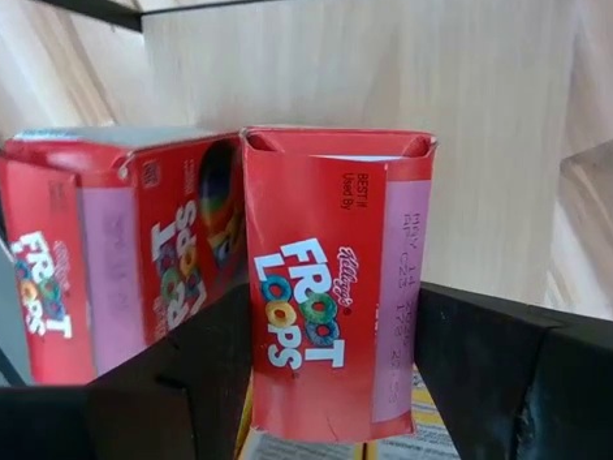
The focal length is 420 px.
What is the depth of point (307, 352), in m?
0.09
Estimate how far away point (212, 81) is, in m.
0.21
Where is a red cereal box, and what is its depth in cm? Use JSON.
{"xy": [335, 181], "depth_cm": 8.2}
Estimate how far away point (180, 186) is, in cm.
12.0
